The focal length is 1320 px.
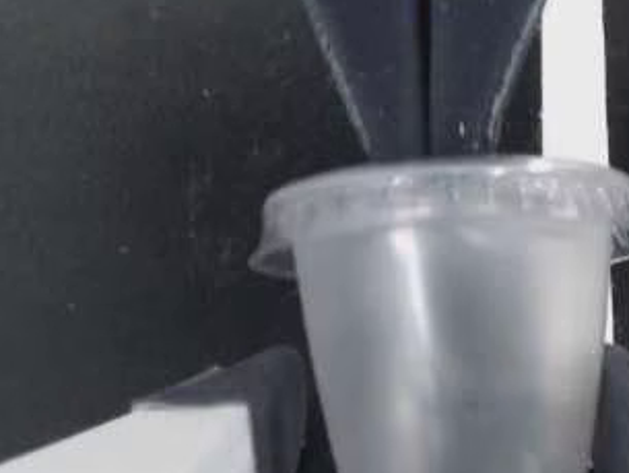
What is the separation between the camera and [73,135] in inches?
7.54

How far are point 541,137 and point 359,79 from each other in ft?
0.18

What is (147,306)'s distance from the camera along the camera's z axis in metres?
0.18

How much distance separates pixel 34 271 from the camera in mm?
182

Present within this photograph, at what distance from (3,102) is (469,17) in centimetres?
9.0

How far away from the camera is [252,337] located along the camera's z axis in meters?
0.17

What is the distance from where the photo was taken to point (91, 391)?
17.2 centimetres

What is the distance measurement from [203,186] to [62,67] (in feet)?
0.10

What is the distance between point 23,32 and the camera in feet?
0.66

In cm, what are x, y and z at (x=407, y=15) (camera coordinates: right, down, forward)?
(0.9, -2.2, 13.0)

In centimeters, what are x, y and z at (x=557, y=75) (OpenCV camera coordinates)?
(3.4, -2.3, 18.5)

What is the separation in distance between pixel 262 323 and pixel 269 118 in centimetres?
3.2

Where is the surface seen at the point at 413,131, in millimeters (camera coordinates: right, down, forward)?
(10, -10, 130)

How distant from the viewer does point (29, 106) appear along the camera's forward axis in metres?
0.20

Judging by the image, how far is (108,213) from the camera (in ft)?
0.60

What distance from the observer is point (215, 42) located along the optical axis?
0.20m
